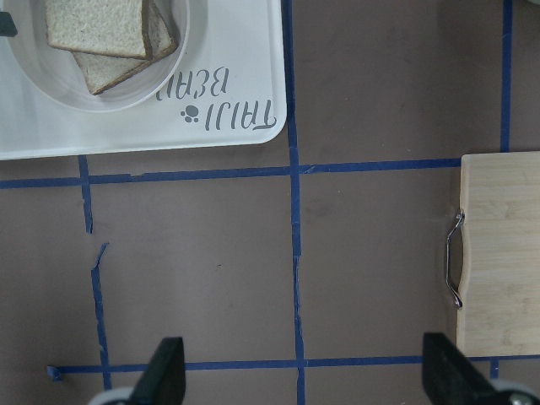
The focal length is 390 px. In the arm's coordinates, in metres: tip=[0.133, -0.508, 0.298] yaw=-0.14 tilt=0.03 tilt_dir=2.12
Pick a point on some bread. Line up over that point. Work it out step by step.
Bread: pixel (99, 27)
Going straight down, the gripper lands at: (289, 232)
Offset right in the picture: about -0.189 m
Offset up in the picture: about 0.221 m
Picture right, in the arm's axes = (cos(yaw), sin(yaw)) = (cos(-0.14), sin(-0.14)) = (0.990, -0.140)
Picture up, in the arm's axes = (-sin(yaw), cos(yaw)) = (0.140, 0.990)
Move = offset right * picture right + offset up * picture up = -0.189 * (0.990, -0.140) + 0.221 * (0.140, 0.990) = (-0.156, 0.245) m
Target = tip + move = (0.133, -0.508) + (-0.156, 0.245) = (-0.023, -0.263) m
Distance to move = sqrt((-0.156)^2 + 0.245^2) = 0.290 m
Lined up before the move (within 0.02 m)? 0.290 >= 0.02, so no
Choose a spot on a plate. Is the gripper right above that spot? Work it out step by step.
Plate: pixel (51, 67)
Going straight down, the gripper lands at: (289, 232)
Offset right in the picture: about -0.264 m
Offset up in the picture: about 0.193 m
Picture right, in the arm's axes = (cos(yaw), sin(yaw)) = (cos(-0.14), sin(-0.14)) = (0.990, -0.140)
Picture up, in the arm's axes = (-sin(yaw), cos(yaw)) = (0.140, 0.990)
Move = offset right * picture right + offset up * picture up = -0.264 * (0.990, -0.140) + 0.193 * (0.140, 0.990) = (-0.234, 0.228) m
Target = tip + move = (0.133, -0.508) + (-0.234, 0.228) = (-0.101, -0.280) m
Distance to move = sqrt((-0.234)^2 + 0.228^2) = 0.327 m
Lined up (within 0.02 m)? 0.327 >= 0.02, so no
